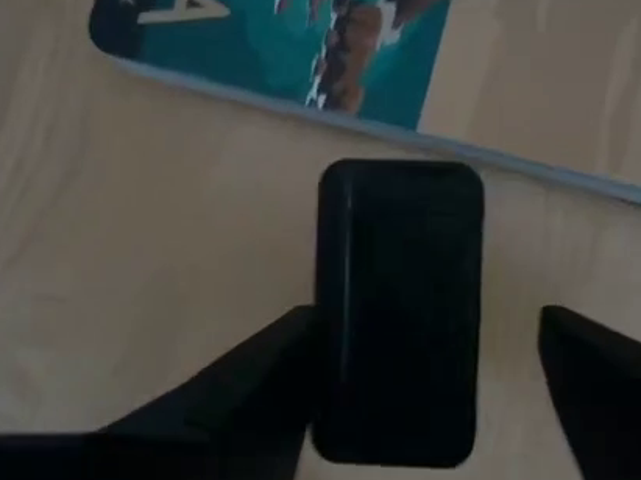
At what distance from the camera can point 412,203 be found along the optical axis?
0.09 meters

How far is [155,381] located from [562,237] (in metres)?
0.15

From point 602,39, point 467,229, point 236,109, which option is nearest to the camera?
point 467,229

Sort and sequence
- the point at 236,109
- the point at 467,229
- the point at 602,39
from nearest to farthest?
the point at 467,229
the point at 602,39
the point at 236,109

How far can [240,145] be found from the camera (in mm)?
185

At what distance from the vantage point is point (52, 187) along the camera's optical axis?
197 mm

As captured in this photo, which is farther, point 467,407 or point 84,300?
point 84,300

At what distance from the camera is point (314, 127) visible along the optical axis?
180mm

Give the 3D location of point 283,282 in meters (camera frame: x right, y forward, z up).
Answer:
(-0.013, 0.181, -0.015)

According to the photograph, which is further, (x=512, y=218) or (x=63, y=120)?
(x=63, y=120)

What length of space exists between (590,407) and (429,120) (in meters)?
0.10

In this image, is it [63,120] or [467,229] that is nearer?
[467,229]

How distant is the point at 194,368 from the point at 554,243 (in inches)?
5.27

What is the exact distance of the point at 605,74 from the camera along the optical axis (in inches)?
5.84

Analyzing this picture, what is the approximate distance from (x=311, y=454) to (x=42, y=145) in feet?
0.49

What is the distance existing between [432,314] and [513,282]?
0.09 metres

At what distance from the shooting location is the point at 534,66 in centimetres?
15.2

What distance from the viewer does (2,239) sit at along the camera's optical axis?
200mm

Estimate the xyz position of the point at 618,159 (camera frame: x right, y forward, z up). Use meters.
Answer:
(0.091, 0.143, 0.025)

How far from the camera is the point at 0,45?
201 millimetres

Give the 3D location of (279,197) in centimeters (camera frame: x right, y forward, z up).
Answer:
(-1.4, 18.2, 1.5)

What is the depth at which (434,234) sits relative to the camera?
91 mm

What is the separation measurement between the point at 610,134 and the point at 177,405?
0.14m
